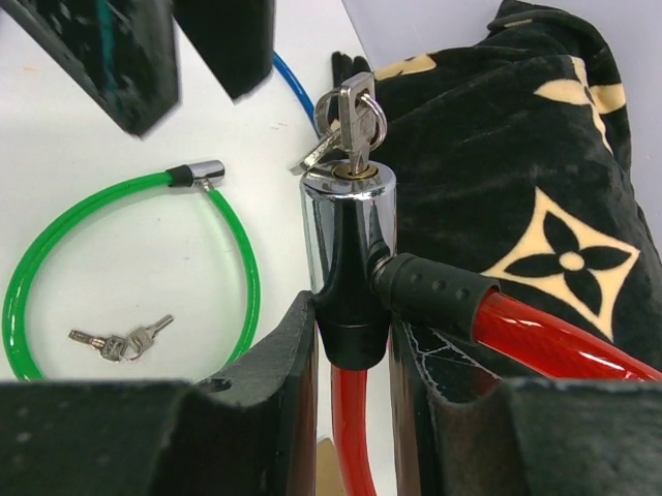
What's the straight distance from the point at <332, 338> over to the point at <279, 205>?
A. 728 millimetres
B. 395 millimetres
B
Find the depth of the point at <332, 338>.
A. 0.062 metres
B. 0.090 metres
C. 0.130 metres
C
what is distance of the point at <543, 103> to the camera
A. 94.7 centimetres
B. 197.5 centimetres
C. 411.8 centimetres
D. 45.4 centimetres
D
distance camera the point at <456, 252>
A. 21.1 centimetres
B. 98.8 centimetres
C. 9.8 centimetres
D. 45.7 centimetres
D
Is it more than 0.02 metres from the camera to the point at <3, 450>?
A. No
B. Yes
B
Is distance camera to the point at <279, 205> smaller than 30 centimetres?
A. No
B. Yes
A
